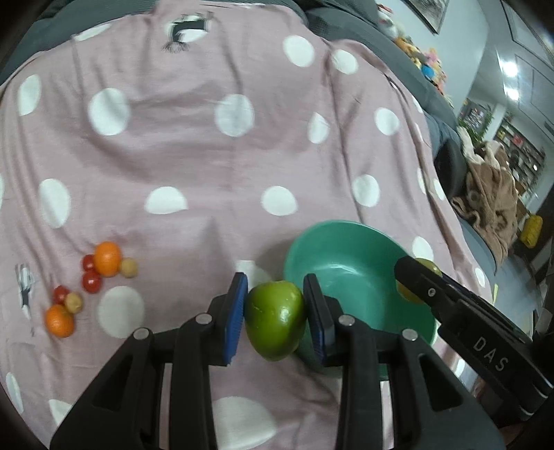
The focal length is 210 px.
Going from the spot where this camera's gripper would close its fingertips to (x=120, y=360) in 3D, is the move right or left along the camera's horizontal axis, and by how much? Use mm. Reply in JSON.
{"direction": "left", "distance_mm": 56}

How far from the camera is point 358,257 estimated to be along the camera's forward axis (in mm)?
304

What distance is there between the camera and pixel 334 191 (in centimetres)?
43.3

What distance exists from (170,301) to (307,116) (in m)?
0.396

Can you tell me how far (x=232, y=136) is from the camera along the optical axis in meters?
0.319

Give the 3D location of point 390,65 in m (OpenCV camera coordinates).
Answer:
(0.401, -0.573, 0.510)

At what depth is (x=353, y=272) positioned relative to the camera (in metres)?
0.308

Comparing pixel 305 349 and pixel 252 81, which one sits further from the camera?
pixel 252 81

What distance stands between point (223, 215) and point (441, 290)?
0.989 ft

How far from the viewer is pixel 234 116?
299 mm

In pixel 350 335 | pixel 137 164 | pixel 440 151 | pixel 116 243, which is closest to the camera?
pixel 350 335

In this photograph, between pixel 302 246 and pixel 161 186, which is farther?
pixel 161 186

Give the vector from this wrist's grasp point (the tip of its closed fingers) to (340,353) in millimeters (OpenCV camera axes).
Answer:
(23, 12, -64)

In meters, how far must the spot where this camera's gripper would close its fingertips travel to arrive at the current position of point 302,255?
0.130

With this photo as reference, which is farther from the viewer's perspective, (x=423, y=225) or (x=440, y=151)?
(x=440, y=151)

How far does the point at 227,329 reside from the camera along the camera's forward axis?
0.073 meters

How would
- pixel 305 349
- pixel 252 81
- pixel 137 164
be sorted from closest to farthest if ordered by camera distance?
pixel 305 349, pixel 137 164, pixel 252 81

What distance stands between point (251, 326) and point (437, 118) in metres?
1.165

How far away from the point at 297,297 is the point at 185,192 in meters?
0.287

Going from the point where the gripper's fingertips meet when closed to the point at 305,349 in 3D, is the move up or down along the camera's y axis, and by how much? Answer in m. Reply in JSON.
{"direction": "down", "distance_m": 0.075}

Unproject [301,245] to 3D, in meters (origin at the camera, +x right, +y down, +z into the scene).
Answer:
(0.027, 0.021, 0.237)

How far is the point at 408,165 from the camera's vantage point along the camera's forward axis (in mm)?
424

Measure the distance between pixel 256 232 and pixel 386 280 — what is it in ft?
0.706

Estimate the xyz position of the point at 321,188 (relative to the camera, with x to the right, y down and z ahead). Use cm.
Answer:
(9.0, -7.9, 43.2)

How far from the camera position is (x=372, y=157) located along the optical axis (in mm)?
425

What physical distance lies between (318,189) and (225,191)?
19.0cm

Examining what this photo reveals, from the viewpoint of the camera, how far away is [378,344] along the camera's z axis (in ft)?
0.221
